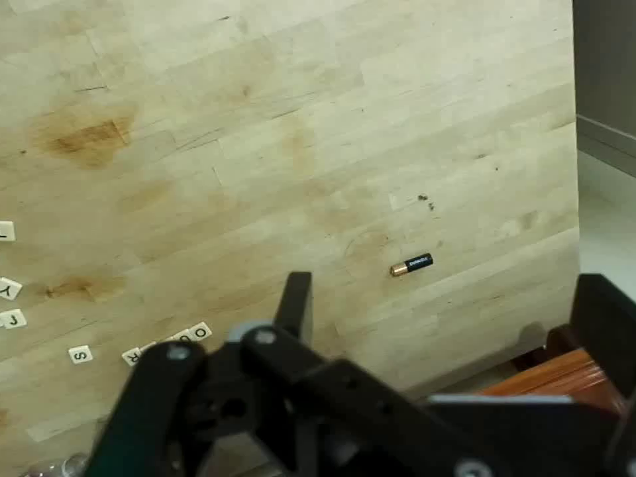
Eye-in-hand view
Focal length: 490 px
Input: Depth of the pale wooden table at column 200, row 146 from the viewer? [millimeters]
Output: About 458 millimeters.
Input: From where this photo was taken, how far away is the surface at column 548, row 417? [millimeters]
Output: About 88 millimeters.
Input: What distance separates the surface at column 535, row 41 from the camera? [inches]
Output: 18.5 inches from the camera.
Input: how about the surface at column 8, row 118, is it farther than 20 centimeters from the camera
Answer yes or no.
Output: Yes.
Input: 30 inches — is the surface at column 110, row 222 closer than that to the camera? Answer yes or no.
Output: Yes.
